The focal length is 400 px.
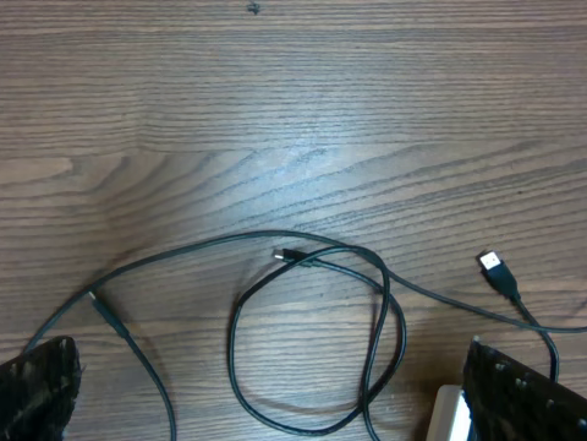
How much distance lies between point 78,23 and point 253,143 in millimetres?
151

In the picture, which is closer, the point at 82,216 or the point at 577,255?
the point at 82,216

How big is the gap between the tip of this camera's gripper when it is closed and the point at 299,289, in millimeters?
218

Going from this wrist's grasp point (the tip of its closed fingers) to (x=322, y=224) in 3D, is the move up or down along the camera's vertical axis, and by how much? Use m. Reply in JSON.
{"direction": "up", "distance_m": 0.030}

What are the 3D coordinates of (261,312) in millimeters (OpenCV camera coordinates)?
(-25, 71, 307)

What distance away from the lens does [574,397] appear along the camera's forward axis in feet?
0.229

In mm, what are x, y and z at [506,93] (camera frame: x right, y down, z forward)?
(178, -106, 338)

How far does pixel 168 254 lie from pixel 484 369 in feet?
0.804

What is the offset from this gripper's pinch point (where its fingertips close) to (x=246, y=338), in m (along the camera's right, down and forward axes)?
(-0.032, 0.057, 0.211)

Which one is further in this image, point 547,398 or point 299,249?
point 299,249

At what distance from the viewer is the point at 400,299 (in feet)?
1.072

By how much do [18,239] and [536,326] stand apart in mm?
420

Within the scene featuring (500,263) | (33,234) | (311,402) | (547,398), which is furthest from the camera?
(500,263)

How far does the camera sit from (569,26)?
346 millimetres

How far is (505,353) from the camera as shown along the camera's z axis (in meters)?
0.346

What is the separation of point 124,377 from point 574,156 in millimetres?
412

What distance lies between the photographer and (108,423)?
29.0 cm

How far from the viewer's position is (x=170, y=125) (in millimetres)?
291

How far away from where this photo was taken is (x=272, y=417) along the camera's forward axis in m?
0.311

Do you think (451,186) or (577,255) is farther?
(577,255)

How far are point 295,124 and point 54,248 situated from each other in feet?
0.655

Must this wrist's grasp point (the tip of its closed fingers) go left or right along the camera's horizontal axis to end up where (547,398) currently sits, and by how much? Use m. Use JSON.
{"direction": "right", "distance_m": 0.049}

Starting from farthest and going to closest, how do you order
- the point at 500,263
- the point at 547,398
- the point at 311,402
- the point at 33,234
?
the point at 500,263, the point at 311,402, the point at 33,234, the point at 547,398

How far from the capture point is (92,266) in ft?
0.933

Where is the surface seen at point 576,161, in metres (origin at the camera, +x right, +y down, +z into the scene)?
(0.245, -0.051, 0.351)

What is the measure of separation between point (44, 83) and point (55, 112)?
2.1cm

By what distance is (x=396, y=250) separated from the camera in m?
0.325
